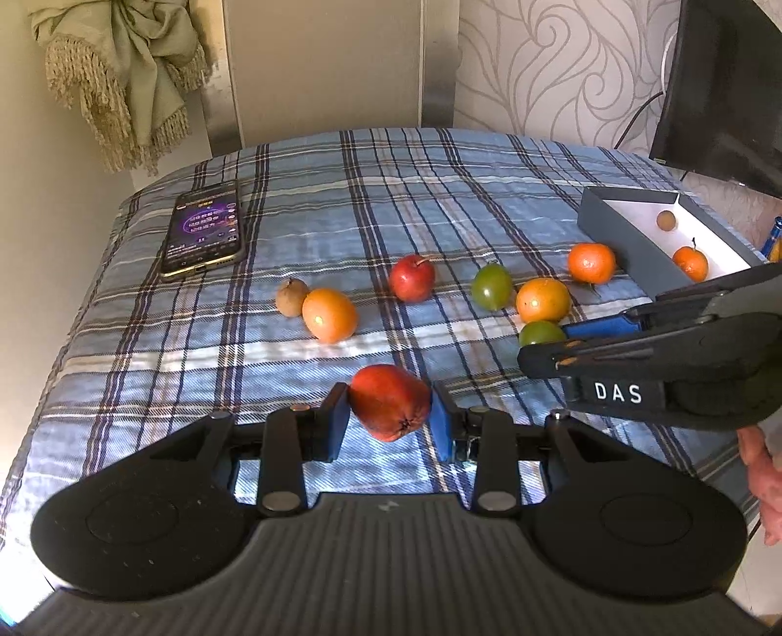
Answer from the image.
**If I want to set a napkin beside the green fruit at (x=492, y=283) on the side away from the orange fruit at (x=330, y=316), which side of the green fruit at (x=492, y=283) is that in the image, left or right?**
right

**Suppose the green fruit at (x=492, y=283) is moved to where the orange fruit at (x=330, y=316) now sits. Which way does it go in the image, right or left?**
left

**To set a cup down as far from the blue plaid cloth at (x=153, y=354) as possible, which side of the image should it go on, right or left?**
right

